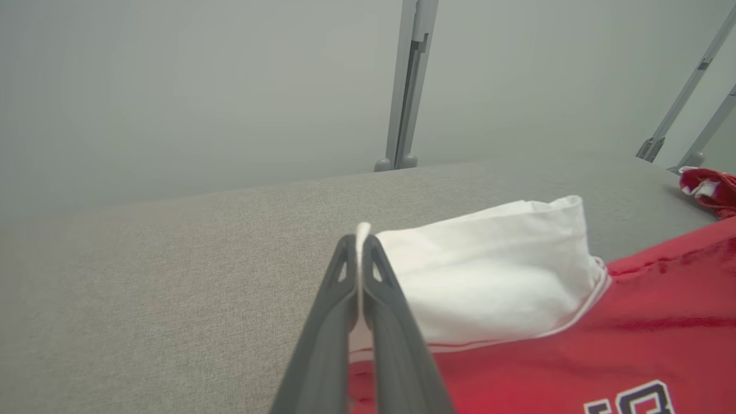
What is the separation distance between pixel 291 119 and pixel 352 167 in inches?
7.04

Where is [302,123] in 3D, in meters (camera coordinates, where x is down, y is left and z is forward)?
(-0.166, 0.132, 0.591)

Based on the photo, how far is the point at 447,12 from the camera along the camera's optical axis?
0.57 meters

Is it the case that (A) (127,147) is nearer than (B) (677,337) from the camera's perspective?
No

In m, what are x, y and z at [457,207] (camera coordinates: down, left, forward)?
(0.001, -0.099, 0.324)

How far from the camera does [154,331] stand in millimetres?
189

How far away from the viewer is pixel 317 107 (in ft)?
1.92

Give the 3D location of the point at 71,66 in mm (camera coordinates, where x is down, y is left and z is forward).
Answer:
(-208, 436, 414)

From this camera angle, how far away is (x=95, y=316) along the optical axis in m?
0.20

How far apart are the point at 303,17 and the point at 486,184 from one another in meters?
0.40

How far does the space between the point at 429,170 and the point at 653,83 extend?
3.169ft

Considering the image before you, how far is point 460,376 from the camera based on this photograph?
17.1 cm

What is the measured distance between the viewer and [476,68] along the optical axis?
0.66 metres

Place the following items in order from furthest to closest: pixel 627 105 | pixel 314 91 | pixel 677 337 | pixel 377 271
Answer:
1. pixel 627 105
2. pixel 314 91
3. pixel 677 337
4. pixel 377 271

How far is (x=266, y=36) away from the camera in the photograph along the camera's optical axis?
0.49 m

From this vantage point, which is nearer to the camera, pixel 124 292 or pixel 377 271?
pixel 377 271

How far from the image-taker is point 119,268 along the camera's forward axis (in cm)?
23.5

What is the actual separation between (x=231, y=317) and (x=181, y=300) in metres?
0.04

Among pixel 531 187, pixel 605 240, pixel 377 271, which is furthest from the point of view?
pixel 531 187

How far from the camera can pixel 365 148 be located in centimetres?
67.4

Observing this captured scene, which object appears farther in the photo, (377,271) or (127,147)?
(127,147)

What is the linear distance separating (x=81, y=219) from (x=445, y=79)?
2.167ft

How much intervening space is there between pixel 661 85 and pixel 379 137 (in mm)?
936
